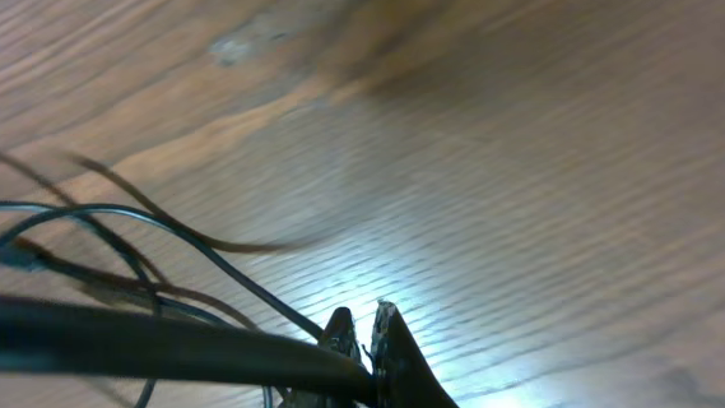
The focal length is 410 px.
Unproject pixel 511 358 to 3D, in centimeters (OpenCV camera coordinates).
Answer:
(7.4, 7.7, 20.7)

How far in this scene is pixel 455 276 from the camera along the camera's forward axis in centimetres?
20.3

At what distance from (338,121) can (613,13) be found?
5.08 inches

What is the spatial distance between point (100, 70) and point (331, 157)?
12.7cm

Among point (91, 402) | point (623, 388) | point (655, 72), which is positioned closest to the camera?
point (655, 72)

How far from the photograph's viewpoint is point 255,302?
216 millimetres

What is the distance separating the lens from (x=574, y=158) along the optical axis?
18.9 cm

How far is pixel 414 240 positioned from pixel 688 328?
0.134 meters

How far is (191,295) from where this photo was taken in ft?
0.719

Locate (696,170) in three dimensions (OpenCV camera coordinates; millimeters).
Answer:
(148, -15, 185)

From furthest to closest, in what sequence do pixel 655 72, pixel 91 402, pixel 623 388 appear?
pixel 91 402 > pixel 623 388 > pixel 655 72

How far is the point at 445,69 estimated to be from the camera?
18.9 cm

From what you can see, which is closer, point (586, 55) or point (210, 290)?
point (586, 55)

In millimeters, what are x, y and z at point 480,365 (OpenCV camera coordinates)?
(59, 81, 209)

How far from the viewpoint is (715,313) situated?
193mm

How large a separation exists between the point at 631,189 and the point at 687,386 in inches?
3.94

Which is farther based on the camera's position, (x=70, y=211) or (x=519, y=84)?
(x=70, y=211)

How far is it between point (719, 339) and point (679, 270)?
0.038 meters

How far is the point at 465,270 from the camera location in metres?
0.202

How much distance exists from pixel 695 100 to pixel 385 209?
143 millimetres

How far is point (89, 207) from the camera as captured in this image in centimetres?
21.7

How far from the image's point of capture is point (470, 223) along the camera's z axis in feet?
0.651

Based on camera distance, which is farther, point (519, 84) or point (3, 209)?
point (3, 209)
